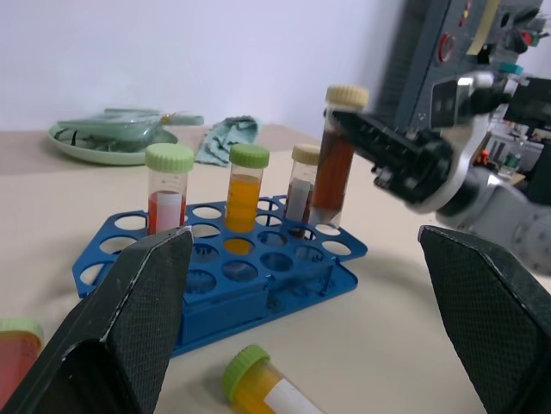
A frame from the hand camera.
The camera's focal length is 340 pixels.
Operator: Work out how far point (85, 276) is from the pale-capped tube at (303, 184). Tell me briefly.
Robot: Roughly 0.201 m.
